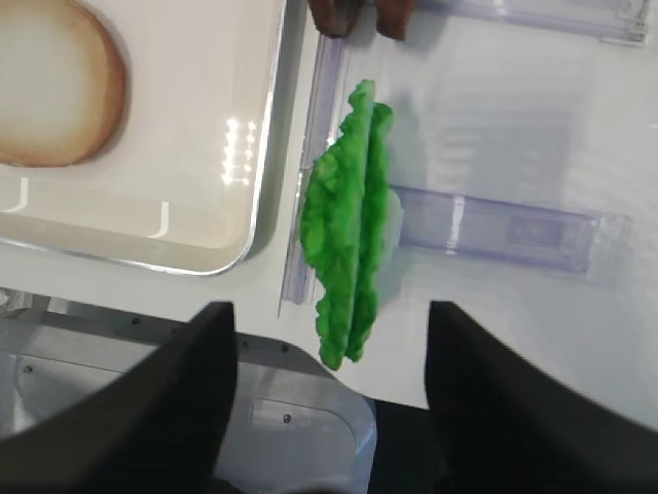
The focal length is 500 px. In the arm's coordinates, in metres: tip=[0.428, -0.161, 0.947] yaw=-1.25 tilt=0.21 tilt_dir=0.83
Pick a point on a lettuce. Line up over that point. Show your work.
Lettuce: at (349, 232)
Where the gripper would land: (342, 284)
Error right in the picture ≈ 0.001 m
Error up in the picture ≈ 0.016 m
Picture right, in the arm's axes = (cos(yaw), sin(yaw)) = (cos(-1.25), sin(-1.25)) = (0.315, -0.949)
Picture up, in the arm's axes = (-sin(yaw), cos(yaw)) = (0.949, 0.315)
Move = error right × picture right + error up × picture up = 0.001 × (0.315, -0.949) + 0.016 × (0.949, 0.315) = (0.015, 0.004) m
Goal = tip + move = (0.428, -0.161) + (0.015, 0.004) = (0.443, -0.157) m
Distance to move = √(0.015² + 0.004²) = 0.016 m
Already lined up (within 0.02 m)? 0.016 < 0.02, so yes
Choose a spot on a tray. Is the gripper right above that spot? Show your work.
Tray: at (206, 154)
Where the gripper would land: (342, 284)
Error right in the picture ≈ -0.089 m
Error up in the picture ≈ 0.035 m
Picture right, in the arm's axes = (cos(yaw), sin(yaw)) = (cos(-1.25), sin(-1.25)) = (0.315, -0.949)
Picture up, in the arm's axes = (-sin(yaw), cos(yaw)) = (0.949, 0.315)
Move = error right × picture right + error up × picture up = -0.089 × (0.315, -0.949) + 0.035 × (0.949, 0.315) = (0.005, 0.095) m
Goal = tip + move = (0.428, -0.161) + (0.005, 0.095) = (0.433, -0.066) m
Distance to move = √(0.005² + 0.095²) = 0.095 m
Lined up (within 0.02 m)? 0.095 ≥ 0.02, so no
